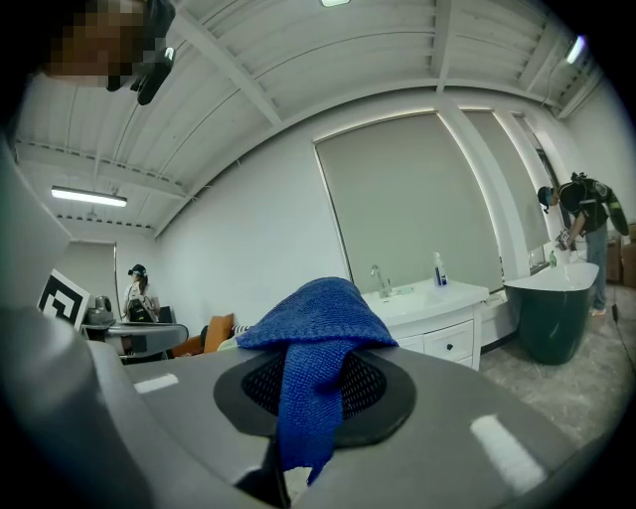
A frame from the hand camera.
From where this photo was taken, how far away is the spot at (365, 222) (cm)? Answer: 132.4 cm.
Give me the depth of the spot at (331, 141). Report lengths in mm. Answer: 1447 mm.
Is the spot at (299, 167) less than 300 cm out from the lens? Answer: Yep.
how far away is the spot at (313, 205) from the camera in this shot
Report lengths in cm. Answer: 131.9 cm.
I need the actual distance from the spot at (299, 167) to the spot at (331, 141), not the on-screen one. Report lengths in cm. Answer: 51.9 cm.
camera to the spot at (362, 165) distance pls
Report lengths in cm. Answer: 133.8 cm.
